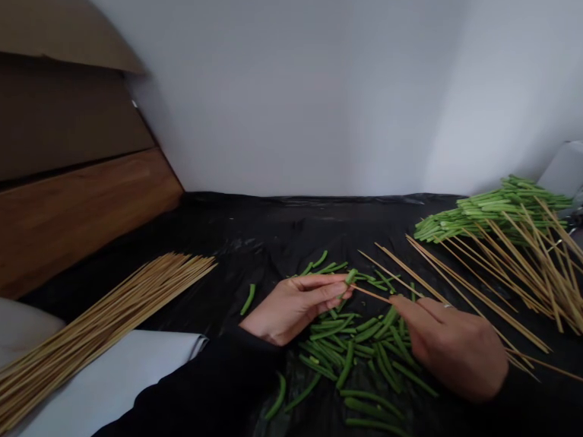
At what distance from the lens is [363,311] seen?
31.5cm

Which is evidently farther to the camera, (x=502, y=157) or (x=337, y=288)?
(x=502, y=157)

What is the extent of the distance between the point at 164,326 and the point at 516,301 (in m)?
0.49

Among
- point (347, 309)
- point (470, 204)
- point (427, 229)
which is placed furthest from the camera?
point (427, 229)

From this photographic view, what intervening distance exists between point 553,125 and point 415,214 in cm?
38.8

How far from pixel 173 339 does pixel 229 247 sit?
22.1 centimetres

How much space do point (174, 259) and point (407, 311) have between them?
0.41 metres

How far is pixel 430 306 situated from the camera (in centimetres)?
21.2

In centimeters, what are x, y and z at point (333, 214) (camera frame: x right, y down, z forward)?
(11.0, -1.2, 58.1)

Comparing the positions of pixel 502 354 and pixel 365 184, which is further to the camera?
pixel 365 184

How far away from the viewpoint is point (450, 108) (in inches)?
18.12

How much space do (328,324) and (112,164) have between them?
22.05 inches

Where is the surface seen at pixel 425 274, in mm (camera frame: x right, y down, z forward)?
(224, 123, 358)

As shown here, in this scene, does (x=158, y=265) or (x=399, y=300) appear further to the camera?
(x=158, y=265)

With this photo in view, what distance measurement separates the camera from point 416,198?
0.60m

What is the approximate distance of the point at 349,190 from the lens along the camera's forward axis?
25.69 inches

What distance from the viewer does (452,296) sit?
0.31 metres

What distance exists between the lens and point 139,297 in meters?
0.39

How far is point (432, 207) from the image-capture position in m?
0.57

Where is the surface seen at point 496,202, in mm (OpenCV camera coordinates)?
(357, -37, 354)

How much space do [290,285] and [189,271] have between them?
230mm

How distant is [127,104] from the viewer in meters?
0.57

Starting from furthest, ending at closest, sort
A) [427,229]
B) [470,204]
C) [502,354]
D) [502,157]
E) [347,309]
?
[502,157] > [427,229] > [470,204] > [347,309] > [502,354]
